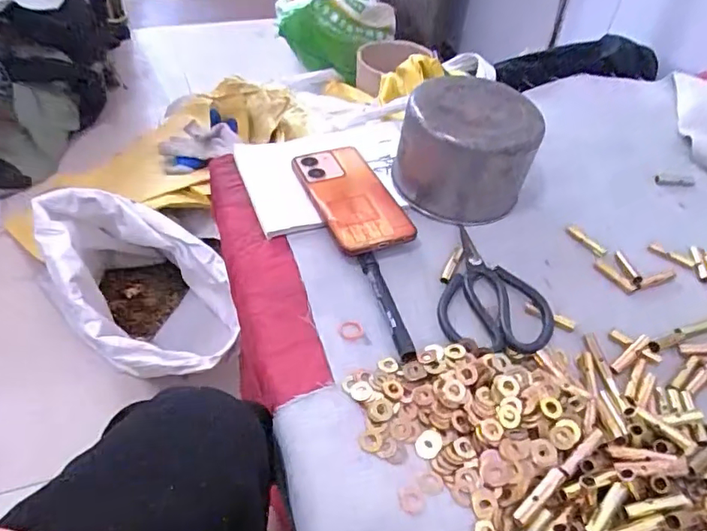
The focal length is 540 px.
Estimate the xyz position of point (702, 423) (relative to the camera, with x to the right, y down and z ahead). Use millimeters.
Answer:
(260, 118, 402)

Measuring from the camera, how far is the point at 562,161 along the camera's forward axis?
0.593m

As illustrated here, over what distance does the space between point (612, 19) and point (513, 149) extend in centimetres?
68.2

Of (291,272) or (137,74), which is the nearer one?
(291,272)

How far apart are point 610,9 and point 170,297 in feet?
3.113

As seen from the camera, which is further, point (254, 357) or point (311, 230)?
point (311, 230)

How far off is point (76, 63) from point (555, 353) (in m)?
1.079

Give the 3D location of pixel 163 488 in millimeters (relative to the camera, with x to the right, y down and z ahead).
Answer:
(-123, 145, 345)

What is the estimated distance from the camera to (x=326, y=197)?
531mm

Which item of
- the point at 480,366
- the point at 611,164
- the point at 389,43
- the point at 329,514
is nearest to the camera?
the point at 329,514

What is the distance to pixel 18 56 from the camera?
99.8cm

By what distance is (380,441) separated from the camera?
385mm

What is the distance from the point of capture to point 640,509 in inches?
13.32

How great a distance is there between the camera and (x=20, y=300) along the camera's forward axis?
3.073ft

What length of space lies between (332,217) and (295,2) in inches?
46.49

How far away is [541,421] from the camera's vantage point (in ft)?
1.245

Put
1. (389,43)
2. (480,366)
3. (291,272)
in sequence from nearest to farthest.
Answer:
(480,366) → (291,272) → (389,43)

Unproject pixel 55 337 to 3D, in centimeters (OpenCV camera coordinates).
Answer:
(-51.2, 12.4, 91.4)

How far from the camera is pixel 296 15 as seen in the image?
4.171 ft

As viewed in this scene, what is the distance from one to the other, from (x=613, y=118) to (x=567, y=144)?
84mm

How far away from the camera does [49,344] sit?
2.972 feet

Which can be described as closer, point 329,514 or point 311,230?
point 329,514

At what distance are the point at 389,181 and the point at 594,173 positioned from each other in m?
0.224
